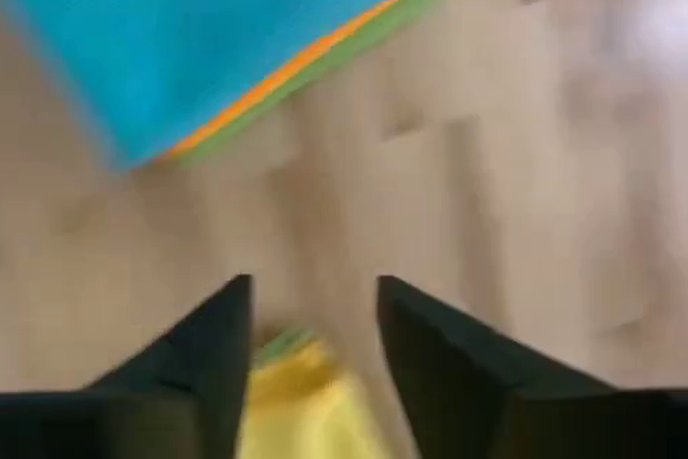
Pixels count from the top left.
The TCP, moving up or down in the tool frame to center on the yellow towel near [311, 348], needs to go 7.6 centimeters down.
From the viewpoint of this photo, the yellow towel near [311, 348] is 21.3 centimeters away.
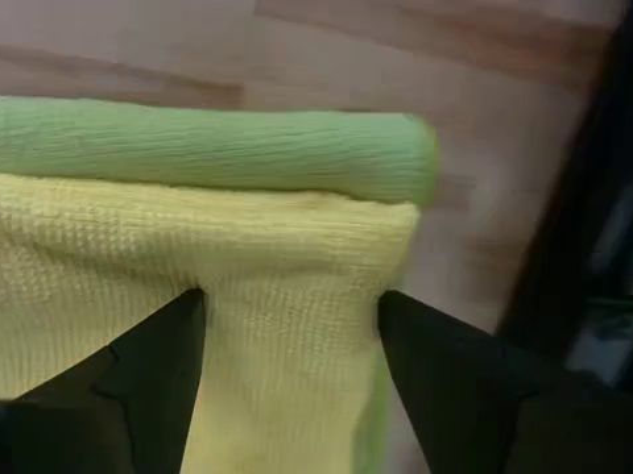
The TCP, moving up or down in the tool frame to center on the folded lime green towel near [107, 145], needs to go 4.1 centimeters up.
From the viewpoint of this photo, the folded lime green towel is 10.1 centimeters away.
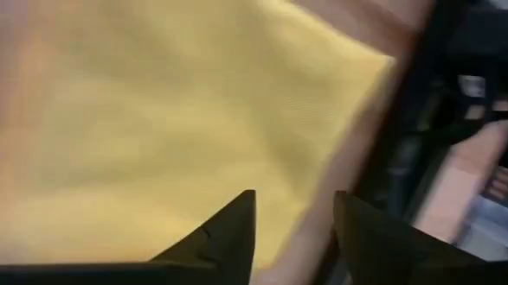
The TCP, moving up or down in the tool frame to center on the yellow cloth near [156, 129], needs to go 1.6 centimeters up.
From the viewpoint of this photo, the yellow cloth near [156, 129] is 15.2 centimeters away.
